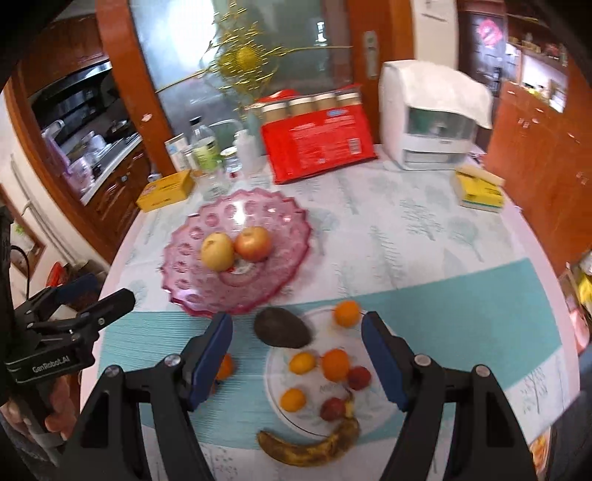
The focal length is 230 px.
The way the red apple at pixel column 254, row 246 must go, vertically in the frame, to land at the brown overripe banana is down.
The brown overripe banana is the target; the vertical direction the yellow box at pixel column 171, row 189 needs to travel in the image is down.
Looking at the image, the red apple is positioned relative to the white plate at pixel column 373, row 411 in this vertical direction: up.
In this photo, the way the yellow book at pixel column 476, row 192 must go, left or right, to reach the brown overripe banana is left.
Horizontally in the image, the brown overripe banana is, relative to the yellow box at pixel column 171, row 189, to the right.
To place the red apple at the yellow book, the robot would have to move it horizontally to the right in the image.
Carrying the yellow book to the white plate at pixel column 373, row 411 means a horizontal move to the left in the frame.
